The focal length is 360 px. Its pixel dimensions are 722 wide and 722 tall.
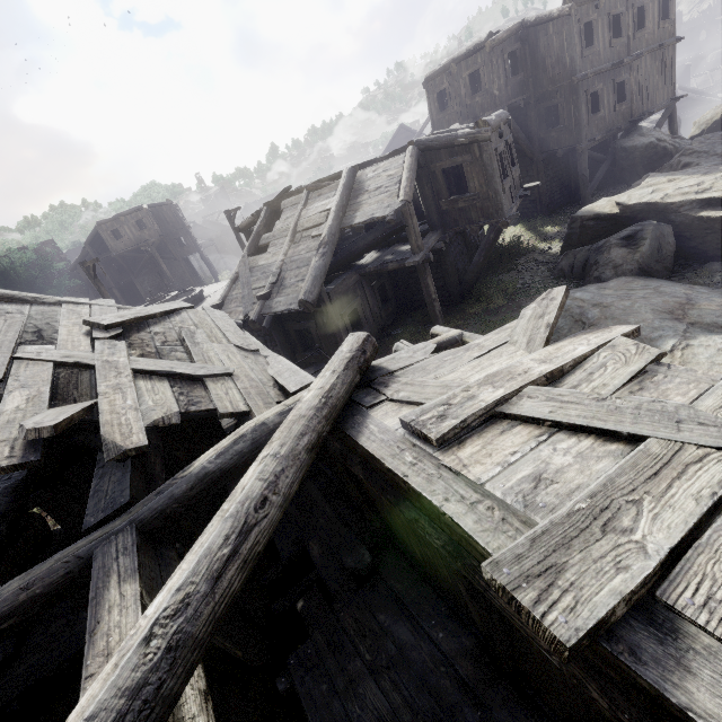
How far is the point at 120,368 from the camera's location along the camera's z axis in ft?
15.3

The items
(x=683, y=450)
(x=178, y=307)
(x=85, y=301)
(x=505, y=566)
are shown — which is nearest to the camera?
(x=505, y=566)

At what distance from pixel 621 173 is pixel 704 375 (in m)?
22.5

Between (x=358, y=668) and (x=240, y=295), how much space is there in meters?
11.6

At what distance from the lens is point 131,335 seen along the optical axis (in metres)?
5.84

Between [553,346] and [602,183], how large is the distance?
81.1 ft

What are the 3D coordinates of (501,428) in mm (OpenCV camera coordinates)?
(1207, 577, 3104)

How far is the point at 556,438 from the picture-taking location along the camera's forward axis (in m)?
2.86

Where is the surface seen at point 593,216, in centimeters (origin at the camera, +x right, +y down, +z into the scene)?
(810, -504, 1255)

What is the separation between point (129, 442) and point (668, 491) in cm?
436

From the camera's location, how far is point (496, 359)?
171 inches

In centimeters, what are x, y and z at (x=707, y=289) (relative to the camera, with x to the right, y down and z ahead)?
(889, -184, 925)

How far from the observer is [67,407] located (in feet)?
12.3

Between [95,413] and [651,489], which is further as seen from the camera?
[95,413]

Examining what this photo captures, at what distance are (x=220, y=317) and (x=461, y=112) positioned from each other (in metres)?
19.0

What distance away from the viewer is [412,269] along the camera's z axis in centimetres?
1440

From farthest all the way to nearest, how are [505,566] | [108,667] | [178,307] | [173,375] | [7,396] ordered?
[178,307]
[173,375]
[7,396]
[108,667]
[505,566]

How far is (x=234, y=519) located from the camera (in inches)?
103

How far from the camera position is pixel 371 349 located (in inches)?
178

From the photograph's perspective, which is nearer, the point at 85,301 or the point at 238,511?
the point at 238,511

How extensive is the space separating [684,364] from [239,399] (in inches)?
324

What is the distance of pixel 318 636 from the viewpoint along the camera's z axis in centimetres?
497

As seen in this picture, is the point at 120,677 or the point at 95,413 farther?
the point at 95,413
